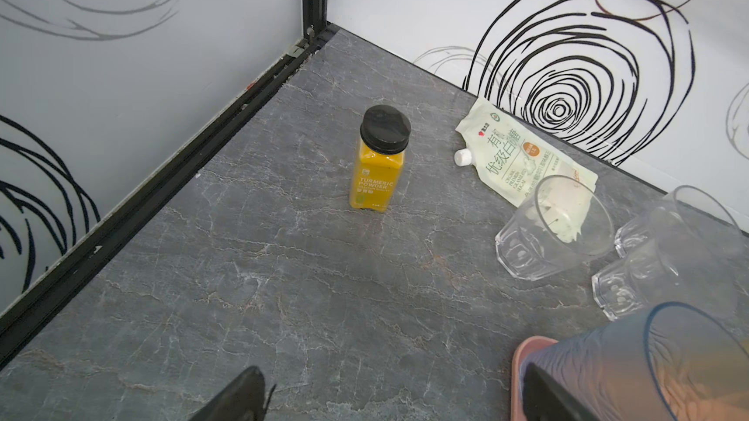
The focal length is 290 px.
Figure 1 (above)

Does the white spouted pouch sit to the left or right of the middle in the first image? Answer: right
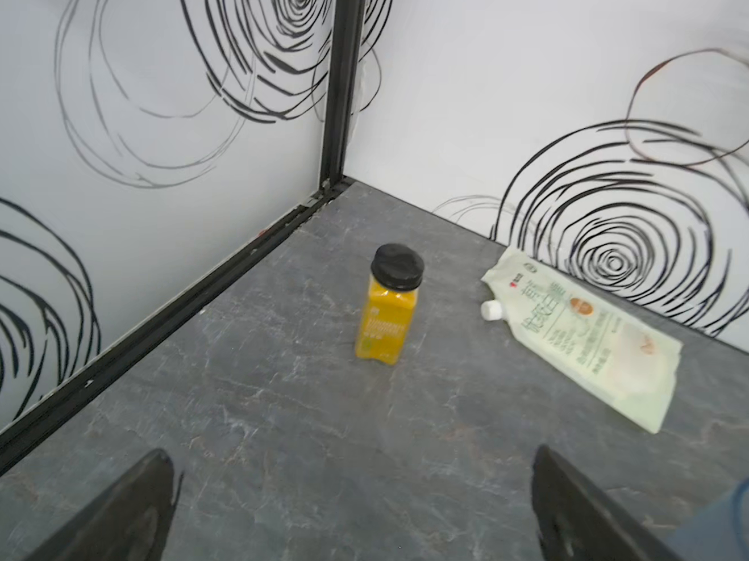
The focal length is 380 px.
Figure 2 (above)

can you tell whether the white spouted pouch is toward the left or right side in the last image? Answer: right
